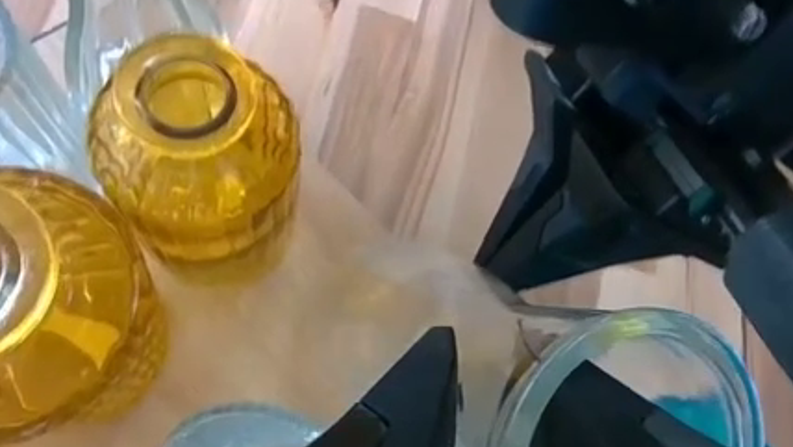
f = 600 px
[request] Are my fingertips within 4.8 cm of the amber vase at (6, 319)? Yes or no?
[reply] No
